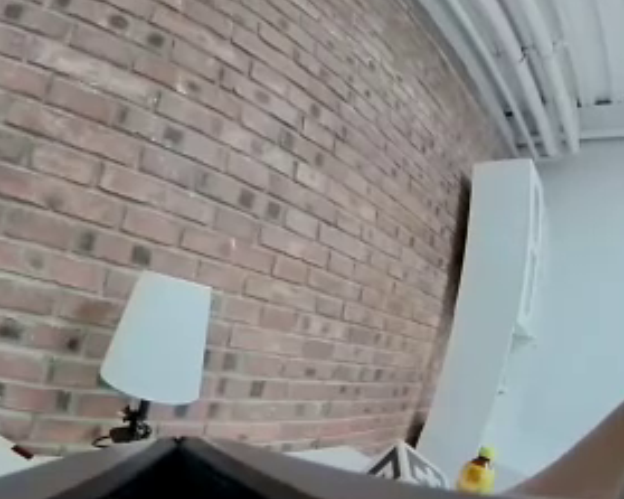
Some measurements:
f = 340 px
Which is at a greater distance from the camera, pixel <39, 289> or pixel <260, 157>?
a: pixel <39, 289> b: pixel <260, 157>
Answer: b
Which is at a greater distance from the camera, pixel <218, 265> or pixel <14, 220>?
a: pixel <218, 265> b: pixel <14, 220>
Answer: a
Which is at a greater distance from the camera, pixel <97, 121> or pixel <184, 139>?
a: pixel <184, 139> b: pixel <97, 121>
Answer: a
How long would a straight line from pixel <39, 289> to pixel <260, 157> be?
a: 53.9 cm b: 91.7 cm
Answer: a
